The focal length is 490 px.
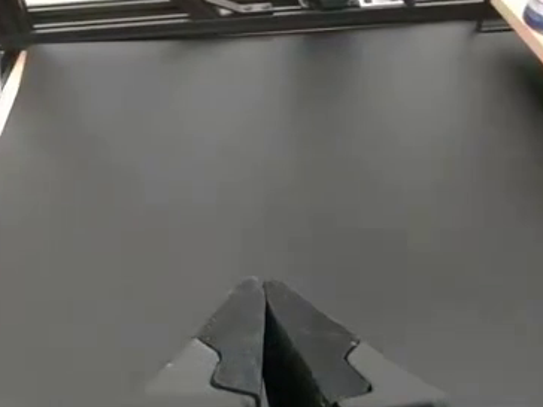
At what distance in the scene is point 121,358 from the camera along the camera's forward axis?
0.292 metres

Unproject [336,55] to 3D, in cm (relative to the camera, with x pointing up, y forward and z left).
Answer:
(15.5, 52.3, -6.6)

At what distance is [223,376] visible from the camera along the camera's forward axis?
0.202 ft

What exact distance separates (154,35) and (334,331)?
1.736ft

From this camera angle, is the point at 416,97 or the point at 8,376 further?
the point at 416,97

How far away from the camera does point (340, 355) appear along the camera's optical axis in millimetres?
70

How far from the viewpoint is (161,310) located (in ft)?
1.034

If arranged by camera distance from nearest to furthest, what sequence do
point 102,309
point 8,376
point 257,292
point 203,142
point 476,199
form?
point 257,292 → point 8,376 → point 102,309 → point 476,199 → point 203,142

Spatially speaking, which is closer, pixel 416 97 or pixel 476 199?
pixel 476 199

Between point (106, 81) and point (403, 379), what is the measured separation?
1.594 feet

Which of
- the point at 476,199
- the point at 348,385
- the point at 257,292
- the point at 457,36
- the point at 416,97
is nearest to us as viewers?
the point at 348,385

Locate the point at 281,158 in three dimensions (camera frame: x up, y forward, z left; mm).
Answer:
(38, 416, -7)

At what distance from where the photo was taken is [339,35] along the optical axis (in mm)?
551

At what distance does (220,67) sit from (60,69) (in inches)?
6.82

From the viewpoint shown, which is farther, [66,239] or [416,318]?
[66,239]

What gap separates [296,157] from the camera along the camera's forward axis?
417 millimetres

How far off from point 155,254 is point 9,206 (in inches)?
5.33

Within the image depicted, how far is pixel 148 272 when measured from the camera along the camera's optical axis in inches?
13.21

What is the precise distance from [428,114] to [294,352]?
0.424 metres

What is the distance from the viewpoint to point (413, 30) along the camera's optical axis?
56.0 centimetres

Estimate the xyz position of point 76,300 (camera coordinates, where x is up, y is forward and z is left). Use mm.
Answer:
(-66, 318, 133)

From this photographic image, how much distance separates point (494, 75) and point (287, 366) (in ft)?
1.635

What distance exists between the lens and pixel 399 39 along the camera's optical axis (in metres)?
0.547
